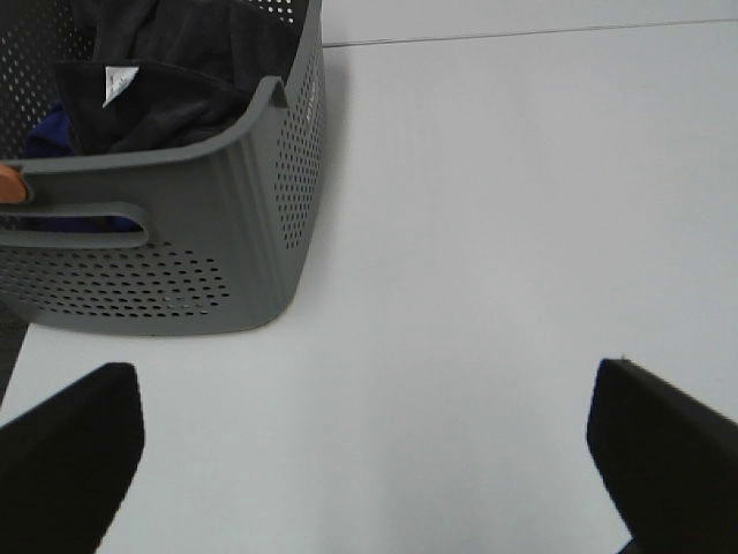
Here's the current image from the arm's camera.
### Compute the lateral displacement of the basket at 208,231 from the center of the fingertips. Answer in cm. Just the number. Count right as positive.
-9.3

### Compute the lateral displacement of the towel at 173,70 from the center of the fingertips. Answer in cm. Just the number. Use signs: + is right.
-14.7

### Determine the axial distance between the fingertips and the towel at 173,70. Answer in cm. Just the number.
37.4

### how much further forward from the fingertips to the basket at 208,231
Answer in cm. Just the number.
22.9

